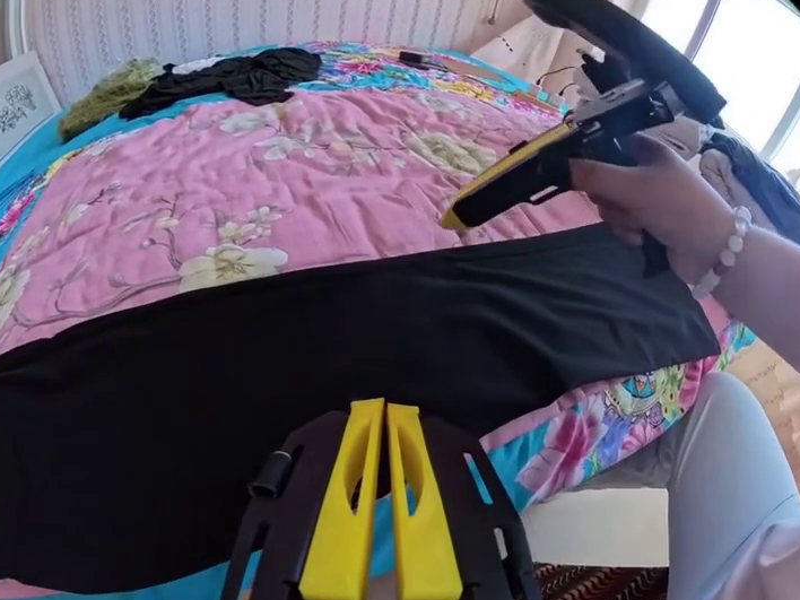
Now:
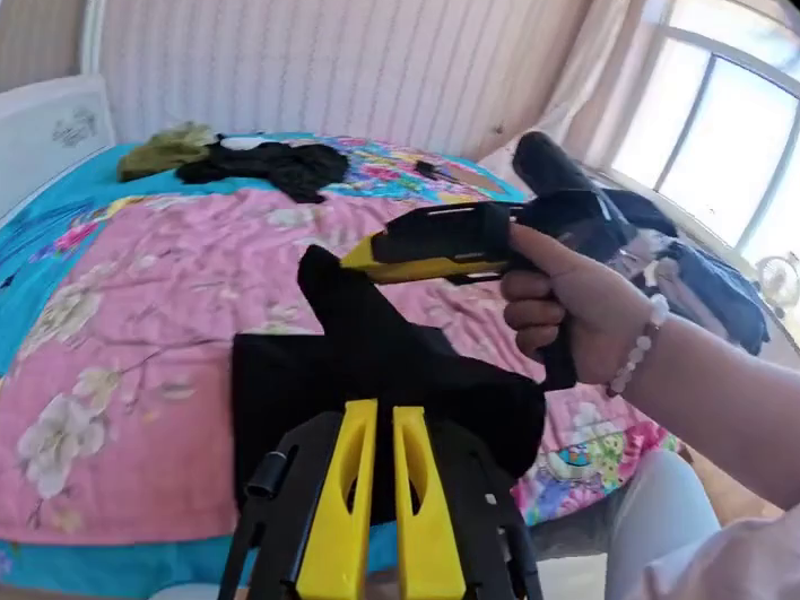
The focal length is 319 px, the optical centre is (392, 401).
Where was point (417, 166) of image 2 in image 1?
[402, 58]
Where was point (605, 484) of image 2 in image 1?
[665, 415]
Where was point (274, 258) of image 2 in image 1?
[228, 166]
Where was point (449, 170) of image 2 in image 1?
[439, 61]
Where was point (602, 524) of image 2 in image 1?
[656, 462]
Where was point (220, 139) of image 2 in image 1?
[170, 69]
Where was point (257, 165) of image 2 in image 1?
[210, 81]
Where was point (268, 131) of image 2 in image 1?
[225, 52]
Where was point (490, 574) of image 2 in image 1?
on the gripper
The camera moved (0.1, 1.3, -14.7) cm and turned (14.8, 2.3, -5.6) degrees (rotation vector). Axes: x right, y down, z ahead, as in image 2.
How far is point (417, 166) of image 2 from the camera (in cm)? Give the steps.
In image 1: (402, 58)
Lens distortion: too large to triangulate
Depth ≈ 138.7 cm
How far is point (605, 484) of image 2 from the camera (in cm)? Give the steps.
In image 1: (665, 415)
Lens distortion: too large to triangulate
Depth ≈ 55.4 cm
